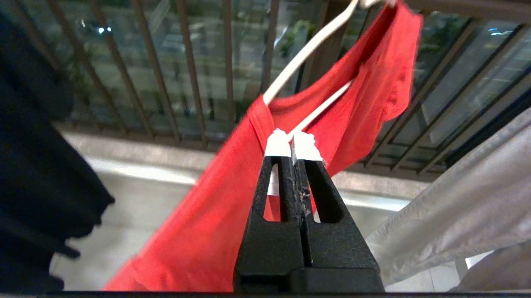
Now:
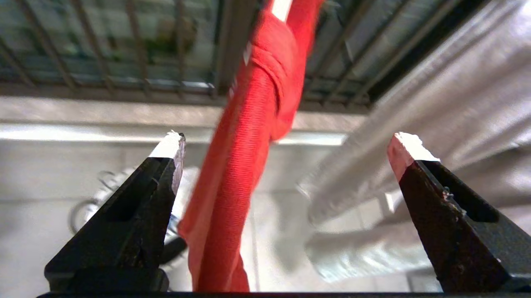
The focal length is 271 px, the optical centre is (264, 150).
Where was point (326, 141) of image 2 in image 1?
[395, 207]
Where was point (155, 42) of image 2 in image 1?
[241, 104]
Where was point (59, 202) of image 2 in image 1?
[148, 231]
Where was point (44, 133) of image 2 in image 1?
[149, 173]
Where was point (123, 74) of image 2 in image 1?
[215, 131]
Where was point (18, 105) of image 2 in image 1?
[138, 149]
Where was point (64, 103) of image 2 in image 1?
[169, 150]
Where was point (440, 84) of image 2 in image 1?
[504, 158]
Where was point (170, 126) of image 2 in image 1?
hidden
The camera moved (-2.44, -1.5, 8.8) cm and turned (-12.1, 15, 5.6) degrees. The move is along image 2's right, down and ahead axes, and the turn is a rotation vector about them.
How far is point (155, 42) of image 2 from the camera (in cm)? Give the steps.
Match in image 1: (241, 104)
Lens distortion: small
Without the rotation = (241, 104) rotated by (12.1, -15, -5.6) degrees = (154, 43)
Parallax in x = 154 - 155 = -1 px, too small to triangulate
Depth ≈ 86.1 cm
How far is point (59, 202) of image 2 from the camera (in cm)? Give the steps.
Match in image 1: (148, 231)
Lens distortion: small
Without the rotation = (148, 231) rotated by (12.1, -15, -5.6) degrees = (67, 195)
Parallax in x = 67 - 59 = 8 px, too small to triangulate
Depth ≈ 116.7 cm
